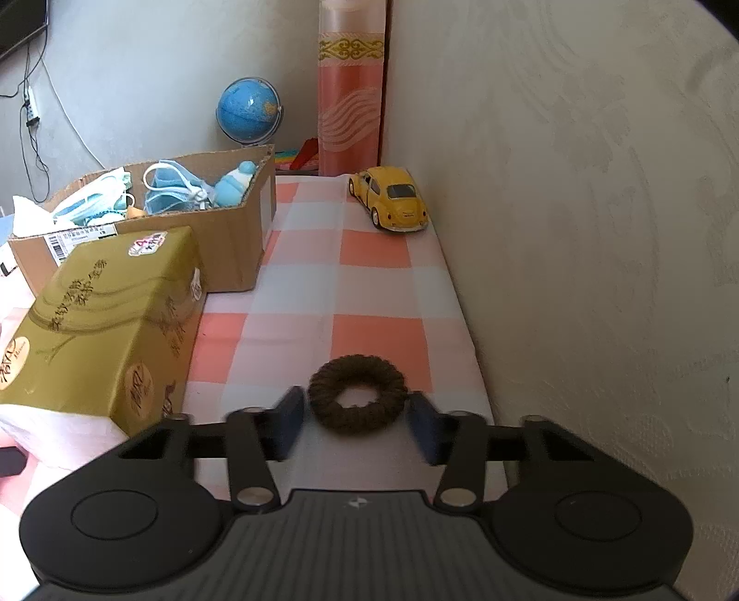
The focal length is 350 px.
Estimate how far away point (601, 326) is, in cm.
9.4
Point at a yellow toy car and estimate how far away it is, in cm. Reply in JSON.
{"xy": [386, 191], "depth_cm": 28.9}
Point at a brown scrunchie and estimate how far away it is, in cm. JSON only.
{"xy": [350, 370], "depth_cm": 17.3}
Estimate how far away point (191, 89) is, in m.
0.91
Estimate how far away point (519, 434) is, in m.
0.08
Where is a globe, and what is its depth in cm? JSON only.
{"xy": [250, 109], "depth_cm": 82.9}
